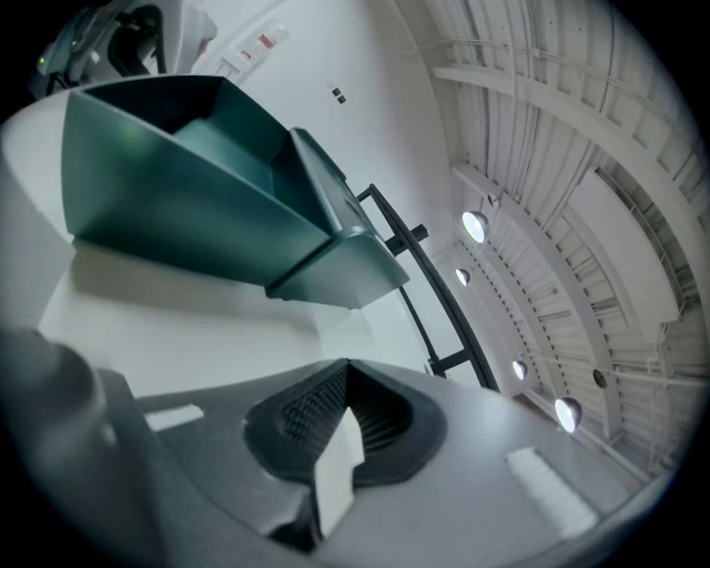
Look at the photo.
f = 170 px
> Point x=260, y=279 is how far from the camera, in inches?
roughly 4.6 in
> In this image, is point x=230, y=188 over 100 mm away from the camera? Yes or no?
no
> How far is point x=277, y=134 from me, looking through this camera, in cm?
roughly 19.5 cm
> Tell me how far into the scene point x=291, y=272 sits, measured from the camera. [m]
roughly 0.118 m
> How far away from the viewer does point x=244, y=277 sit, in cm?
roughly 10.8 cm
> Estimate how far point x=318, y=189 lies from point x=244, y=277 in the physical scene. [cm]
roughly 8.6 cm
